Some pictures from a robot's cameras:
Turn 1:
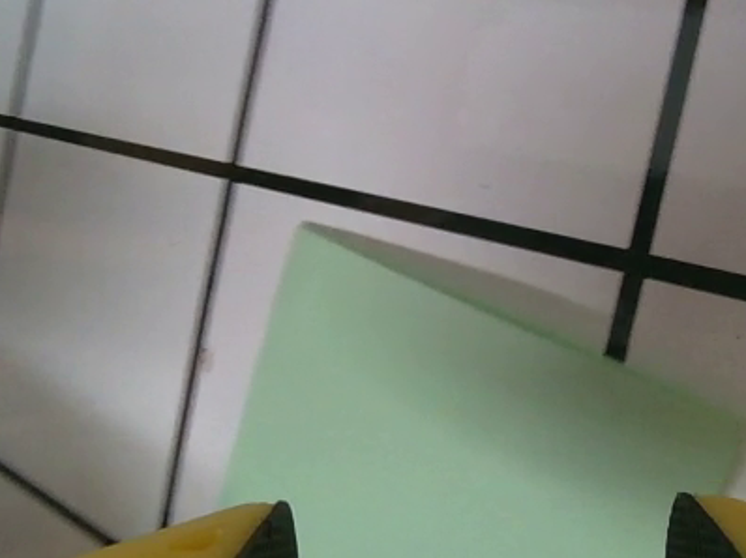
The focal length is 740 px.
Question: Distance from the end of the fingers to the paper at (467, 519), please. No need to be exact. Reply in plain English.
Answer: Straight-line range from the fingertips to the paper at (467, 519): 45 millimetres.

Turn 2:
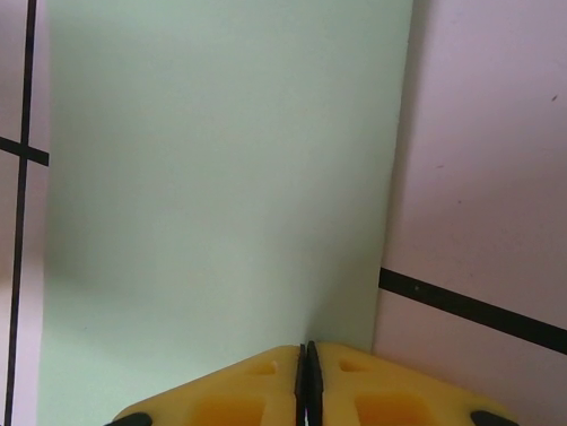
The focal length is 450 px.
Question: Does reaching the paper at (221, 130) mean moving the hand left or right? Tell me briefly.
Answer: The paper at (221, 130) is positioned to the gripper's left.

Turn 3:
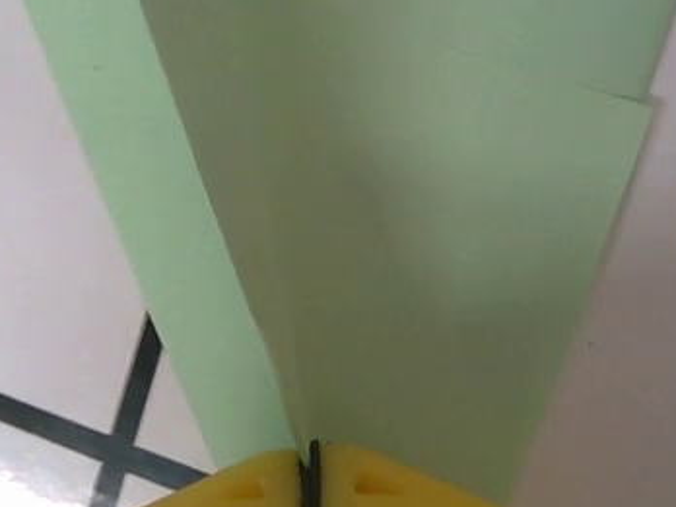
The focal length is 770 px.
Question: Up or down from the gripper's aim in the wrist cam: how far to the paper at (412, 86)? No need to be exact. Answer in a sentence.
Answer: Aligning the fingers with the paper at (412, 86), as seen in the wrist camera, takes a vertical move of 41 millimetres up.

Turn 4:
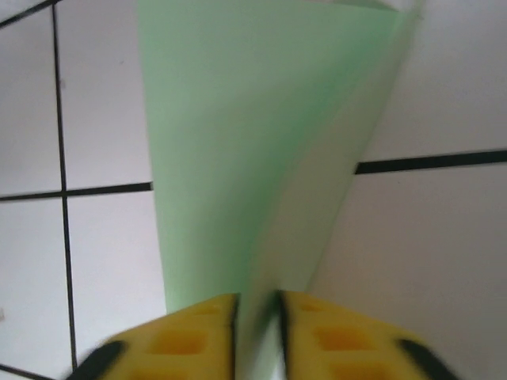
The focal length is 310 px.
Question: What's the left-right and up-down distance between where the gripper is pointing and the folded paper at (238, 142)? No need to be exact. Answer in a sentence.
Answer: The in-plane displacement between the gripper axis and the folded paper at (238, 142) amounts to 8 millimetres left and 37 millimetres up.

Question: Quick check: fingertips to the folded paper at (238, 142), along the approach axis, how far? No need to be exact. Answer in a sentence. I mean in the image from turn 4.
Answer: Along the tool axis, the folded paper at (238, 142) sits beyond the tool tip by 45 millimetres.

